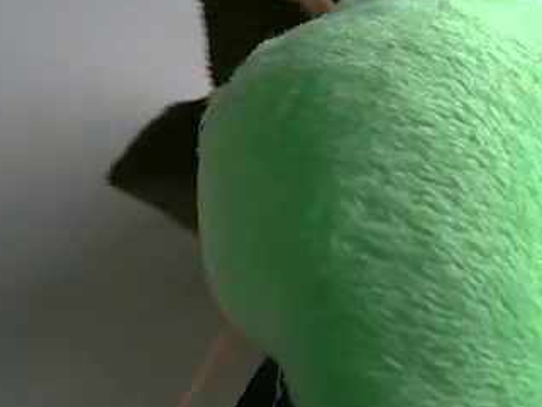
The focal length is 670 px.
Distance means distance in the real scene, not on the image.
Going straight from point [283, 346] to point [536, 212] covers 0.028m.
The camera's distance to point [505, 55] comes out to 0.070m.
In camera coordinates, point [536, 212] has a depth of 0.063m.
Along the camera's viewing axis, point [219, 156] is 0.068m out.
